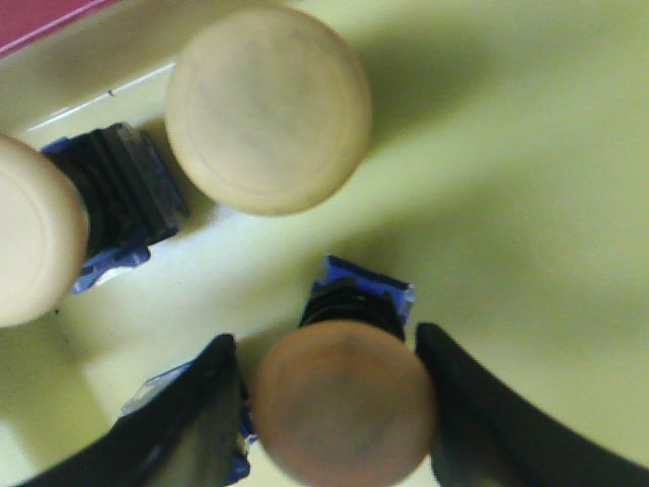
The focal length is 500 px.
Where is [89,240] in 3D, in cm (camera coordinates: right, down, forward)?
(-5.4, 0.2, 11.7)

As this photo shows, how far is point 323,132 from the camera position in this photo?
3.72 inches

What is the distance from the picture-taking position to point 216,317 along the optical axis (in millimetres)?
180

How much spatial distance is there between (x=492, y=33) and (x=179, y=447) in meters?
0.151

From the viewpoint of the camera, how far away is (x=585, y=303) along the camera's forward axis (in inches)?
7.00

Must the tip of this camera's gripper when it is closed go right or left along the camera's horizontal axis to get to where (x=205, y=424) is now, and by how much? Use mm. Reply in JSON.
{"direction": "left", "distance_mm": 23}

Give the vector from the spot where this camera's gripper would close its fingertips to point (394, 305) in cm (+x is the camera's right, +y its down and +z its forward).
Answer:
(1.8, -1.0, 2.9)

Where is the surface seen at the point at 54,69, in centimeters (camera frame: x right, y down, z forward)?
(-7.9, -4.8, 14.9)

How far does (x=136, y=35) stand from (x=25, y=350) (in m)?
0.109

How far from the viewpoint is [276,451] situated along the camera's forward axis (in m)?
0.100

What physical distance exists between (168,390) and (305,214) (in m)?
0.095

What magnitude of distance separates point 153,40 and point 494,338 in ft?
0.497

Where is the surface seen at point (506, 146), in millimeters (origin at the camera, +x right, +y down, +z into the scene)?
(62, -29, 169)

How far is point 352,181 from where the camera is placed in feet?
0.562

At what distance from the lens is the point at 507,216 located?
0.567ft

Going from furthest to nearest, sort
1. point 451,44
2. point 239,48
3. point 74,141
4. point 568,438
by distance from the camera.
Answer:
point 451,44 → point 74,141 → point 239,48 → point 568,438

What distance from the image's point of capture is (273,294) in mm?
178

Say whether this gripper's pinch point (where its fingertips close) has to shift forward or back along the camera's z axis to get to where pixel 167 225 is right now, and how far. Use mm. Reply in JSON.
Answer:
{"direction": "forward", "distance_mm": 33}

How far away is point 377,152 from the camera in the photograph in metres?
0.169

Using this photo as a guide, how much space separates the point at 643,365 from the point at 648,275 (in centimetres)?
3.4

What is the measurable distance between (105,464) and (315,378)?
42 millimetres

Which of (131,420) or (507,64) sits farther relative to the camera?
(507,64)

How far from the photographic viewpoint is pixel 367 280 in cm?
14.9

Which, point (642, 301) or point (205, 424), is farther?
point (642, 301)

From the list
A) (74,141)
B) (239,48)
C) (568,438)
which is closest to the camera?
(568,438)

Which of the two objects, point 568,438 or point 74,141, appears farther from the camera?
point 74,141

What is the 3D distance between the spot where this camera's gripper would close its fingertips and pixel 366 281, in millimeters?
37
